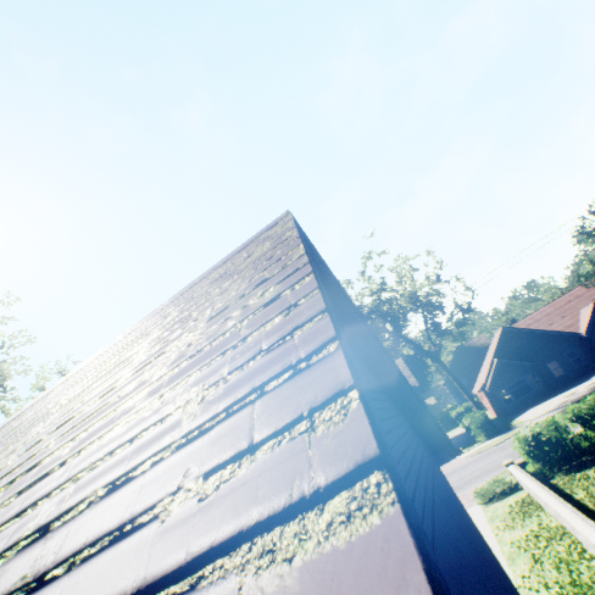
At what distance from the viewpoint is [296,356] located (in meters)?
1.59

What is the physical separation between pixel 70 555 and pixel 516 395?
55915 mm

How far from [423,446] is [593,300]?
145 ft

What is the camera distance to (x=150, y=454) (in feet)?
5.48

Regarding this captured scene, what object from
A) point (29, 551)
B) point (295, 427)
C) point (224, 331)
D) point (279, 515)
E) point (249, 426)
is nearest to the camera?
point (279, 515)

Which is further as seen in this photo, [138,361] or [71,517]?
[138,361]

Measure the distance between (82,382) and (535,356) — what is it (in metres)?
44.7

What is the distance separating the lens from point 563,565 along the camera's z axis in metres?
8.78

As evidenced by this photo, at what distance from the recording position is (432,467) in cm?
710

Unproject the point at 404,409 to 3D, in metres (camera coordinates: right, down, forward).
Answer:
(2.23, 2.39, 8.13)

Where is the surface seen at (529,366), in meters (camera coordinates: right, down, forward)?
(22.93, 7.07, 39.18)

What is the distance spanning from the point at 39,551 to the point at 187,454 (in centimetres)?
81

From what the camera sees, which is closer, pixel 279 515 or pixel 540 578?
pixel 279 515

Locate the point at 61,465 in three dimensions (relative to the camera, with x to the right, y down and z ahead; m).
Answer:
(-1.54, 1.10, 2.39)

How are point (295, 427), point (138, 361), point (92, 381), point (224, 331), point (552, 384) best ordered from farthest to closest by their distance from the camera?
point (552, 384)
point (92, 381)
point (138, 361)
point (224, 331)
point (295, 427)

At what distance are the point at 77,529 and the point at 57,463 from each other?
1224 millimetres

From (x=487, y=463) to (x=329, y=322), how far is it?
87.0 ft

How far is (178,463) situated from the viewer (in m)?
1.43

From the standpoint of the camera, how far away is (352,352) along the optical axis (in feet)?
22.6

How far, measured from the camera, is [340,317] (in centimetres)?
683

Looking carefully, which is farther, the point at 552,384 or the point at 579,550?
the point at 552,384

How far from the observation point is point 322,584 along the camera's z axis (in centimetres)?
69

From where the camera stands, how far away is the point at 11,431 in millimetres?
5442
